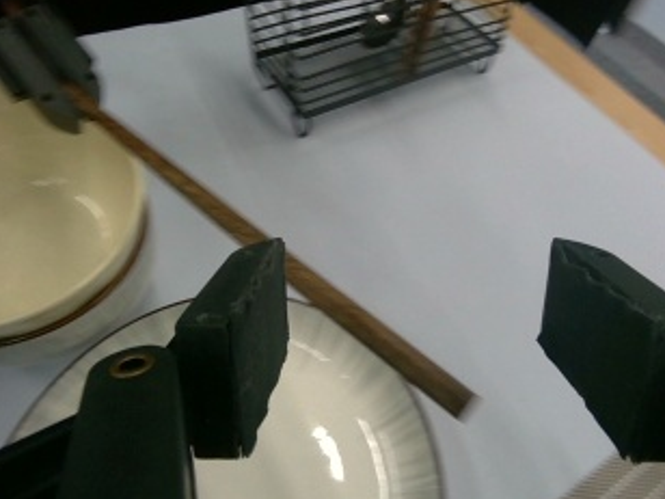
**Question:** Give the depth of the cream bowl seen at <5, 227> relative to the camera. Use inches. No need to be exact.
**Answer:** approx. 10 in

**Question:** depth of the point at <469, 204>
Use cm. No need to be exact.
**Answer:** approx. 33 cm

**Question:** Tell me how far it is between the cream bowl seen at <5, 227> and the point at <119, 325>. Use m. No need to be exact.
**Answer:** approx. 0.07 m

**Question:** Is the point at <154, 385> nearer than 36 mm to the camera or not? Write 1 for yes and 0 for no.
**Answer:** 0

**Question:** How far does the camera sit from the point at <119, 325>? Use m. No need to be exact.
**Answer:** approx. 0.27 m

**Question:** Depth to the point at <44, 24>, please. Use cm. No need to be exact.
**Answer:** approx. 18 cm

